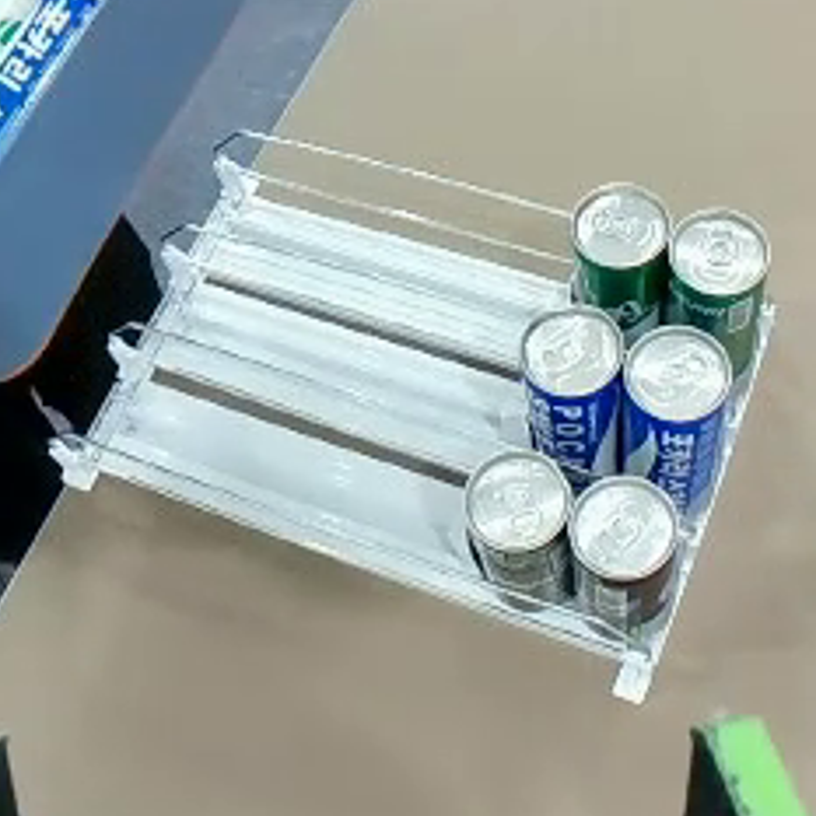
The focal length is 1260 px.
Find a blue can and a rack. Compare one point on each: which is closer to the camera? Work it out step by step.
Blue can: at (572, 348), depth ~ 60.3 cm
Rack: at (323, 376), depth ~ 77.7 cm
Compare the depths: 60.3 < 77.7
Answer: blue can
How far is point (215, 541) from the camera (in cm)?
74.5
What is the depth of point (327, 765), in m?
0.669
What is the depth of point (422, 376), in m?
0.764
